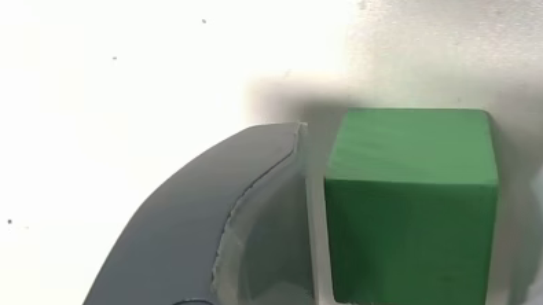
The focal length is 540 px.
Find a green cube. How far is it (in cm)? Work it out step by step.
Location: (413, 209)
Opposite edges: (325, 209), (496, 212)
Span in pixels = sqrt((496 - 325)^2 + (212 - 209)^2) = 171 px
True span ≈ 4.0 cm
Depth = focal length * true span / span in pixels = 540 * 4.0 / 171 = 12.6 cm
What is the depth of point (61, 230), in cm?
21.4
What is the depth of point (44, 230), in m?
0.217
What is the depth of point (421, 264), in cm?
13.3
